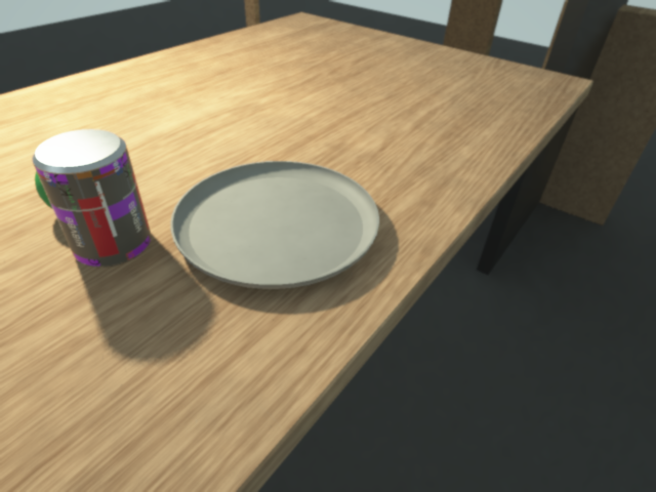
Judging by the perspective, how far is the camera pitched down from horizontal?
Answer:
40 degrees
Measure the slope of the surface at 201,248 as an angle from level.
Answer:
0 degrees
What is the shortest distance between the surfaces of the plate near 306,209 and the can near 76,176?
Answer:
2.2 cm
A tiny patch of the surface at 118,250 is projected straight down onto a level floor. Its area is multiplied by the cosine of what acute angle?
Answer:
90 degrees
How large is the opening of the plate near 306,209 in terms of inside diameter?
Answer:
21.2 cm
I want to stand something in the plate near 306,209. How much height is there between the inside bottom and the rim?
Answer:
1.5 cm
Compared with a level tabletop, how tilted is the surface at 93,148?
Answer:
0 degrees
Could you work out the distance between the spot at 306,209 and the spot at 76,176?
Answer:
23.0 cm
